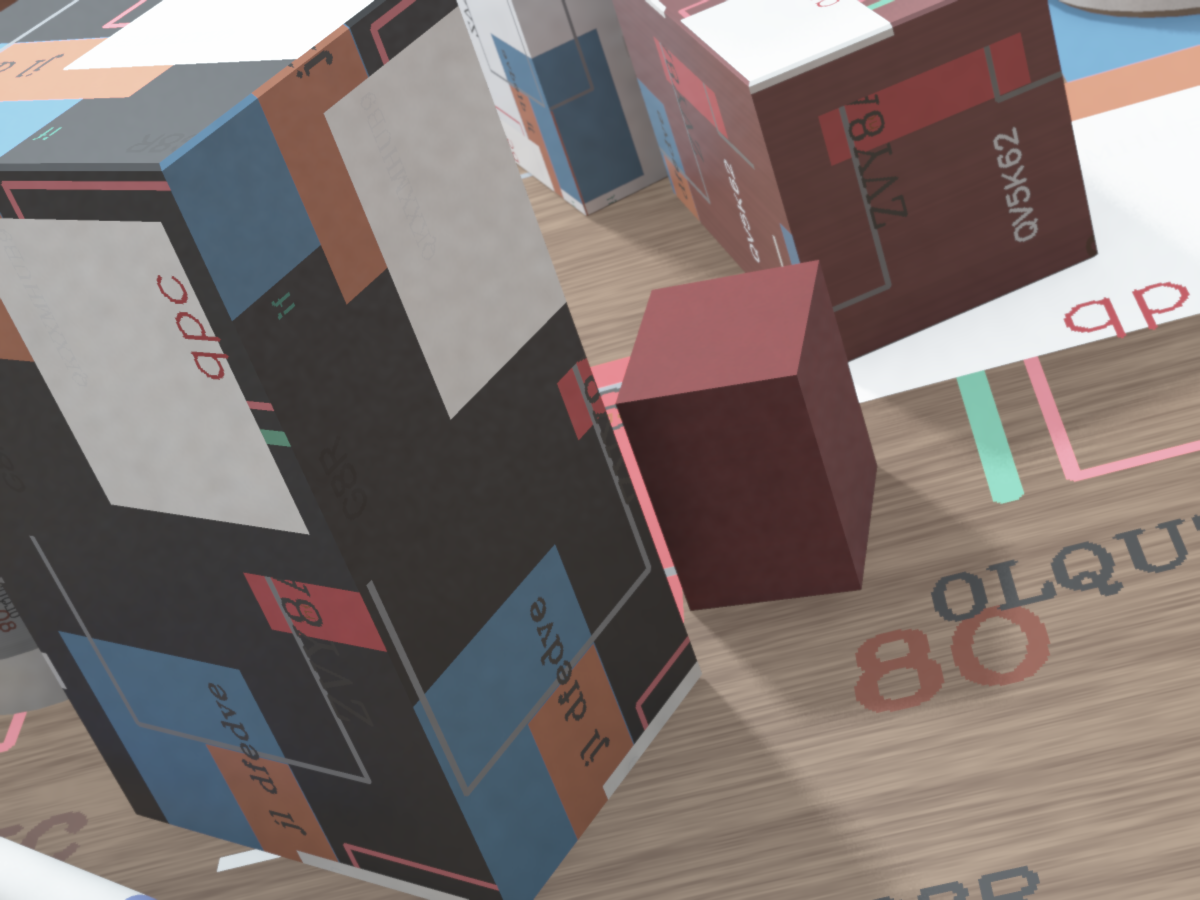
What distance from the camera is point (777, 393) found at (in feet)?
1.190

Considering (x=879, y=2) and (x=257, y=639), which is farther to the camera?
(x=879, y=2)

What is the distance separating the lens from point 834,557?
1.253ft

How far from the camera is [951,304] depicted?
45.5cm

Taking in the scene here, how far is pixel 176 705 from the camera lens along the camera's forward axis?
1.171 feet

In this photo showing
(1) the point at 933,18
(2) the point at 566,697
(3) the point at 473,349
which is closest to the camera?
(3) the point at 473,349

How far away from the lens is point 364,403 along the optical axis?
0.298 m

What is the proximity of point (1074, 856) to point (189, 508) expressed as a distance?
149mm

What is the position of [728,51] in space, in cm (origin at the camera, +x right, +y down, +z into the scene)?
(2.8, -8.6, 43.5)

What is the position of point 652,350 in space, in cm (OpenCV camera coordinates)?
(1.0, -1.9, 38.3)

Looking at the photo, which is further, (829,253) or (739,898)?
(829,253)

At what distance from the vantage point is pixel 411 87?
0.301m

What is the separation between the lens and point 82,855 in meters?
0.392

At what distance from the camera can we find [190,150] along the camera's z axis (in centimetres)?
26.7

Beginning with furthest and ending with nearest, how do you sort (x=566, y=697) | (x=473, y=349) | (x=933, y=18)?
(x=933, y=18), (x=566, y=697), (x=473, y=349)

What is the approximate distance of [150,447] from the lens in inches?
12.12

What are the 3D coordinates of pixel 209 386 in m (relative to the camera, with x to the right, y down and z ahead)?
(-0.056, -0.009, 0.289)

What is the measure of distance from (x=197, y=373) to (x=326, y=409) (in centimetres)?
1.9

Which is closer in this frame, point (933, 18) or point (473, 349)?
point (473, 349)

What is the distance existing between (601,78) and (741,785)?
0.832 ft

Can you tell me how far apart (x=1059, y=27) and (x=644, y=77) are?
0.128 m

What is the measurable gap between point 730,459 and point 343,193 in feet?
0.360

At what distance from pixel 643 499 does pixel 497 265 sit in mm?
124
